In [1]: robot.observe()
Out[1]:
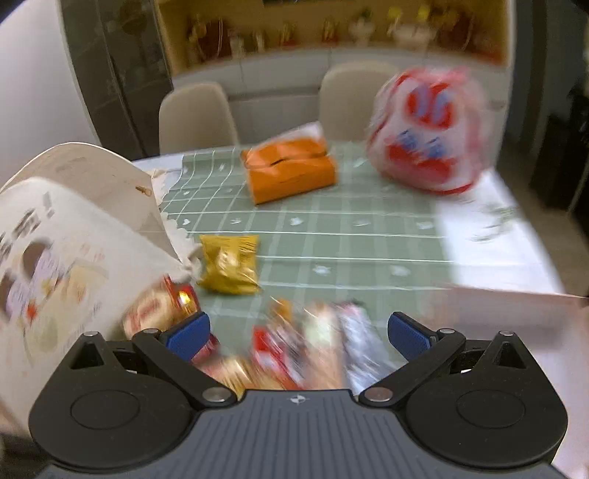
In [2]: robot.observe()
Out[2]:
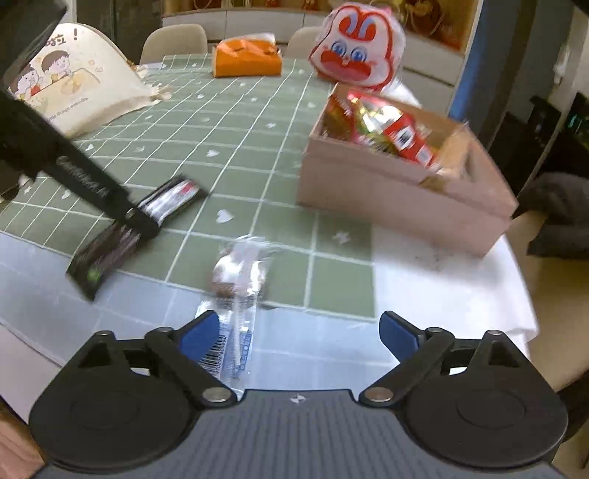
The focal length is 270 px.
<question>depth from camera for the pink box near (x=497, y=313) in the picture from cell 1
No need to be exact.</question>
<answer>0.23m.</answer>
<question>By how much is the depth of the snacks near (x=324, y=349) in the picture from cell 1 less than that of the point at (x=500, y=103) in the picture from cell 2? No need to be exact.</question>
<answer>1.79m.</answer>
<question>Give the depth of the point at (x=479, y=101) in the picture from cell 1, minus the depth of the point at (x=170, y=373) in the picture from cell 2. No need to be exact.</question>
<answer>0.25m.</answer>
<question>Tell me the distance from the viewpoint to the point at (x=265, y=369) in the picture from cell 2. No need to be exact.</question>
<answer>0.15m.</answer>
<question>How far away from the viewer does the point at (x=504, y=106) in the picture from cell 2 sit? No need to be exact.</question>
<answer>2.00m.</answer>
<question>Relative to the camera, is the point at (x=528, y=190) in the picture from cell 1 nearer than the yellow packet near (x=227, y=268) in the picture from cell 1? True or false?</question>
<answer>False.</answer>
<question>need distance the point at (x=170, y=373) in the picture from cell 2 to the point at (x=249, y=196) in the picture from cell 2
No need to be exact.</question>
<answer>0.20m.</answer>
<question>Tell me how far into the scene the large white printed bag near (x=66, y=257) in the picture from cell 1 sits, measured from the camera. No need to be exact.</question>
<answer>0.25m.</answer>
